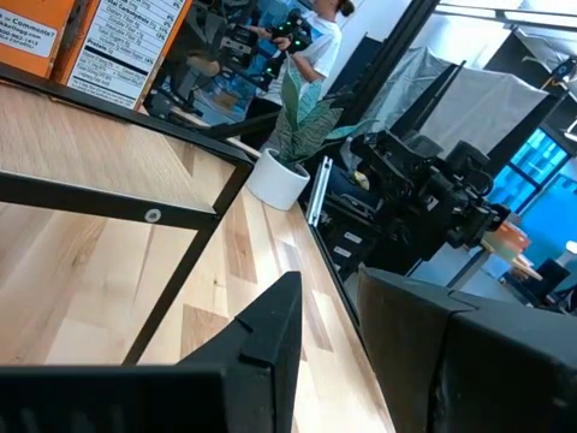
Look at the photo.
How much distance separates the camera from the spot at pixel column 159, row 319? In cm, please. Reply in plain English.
About 24.3 cm from the camera.
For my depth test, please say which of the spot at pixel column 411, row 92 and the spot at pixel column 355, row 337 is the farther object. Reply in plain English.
It would be the spot at pixel column 411, row 92.
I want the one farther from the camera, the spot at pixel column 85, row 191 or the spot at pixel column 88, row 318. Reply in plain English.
The spot at pixel column 88, row 318, it's more distant.
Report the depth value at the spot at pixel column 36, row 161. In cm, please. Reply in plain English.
Close to 15.4 cm.
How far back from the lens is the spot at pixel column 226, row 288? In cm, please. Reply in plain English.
Estimated at 43.7 cm.
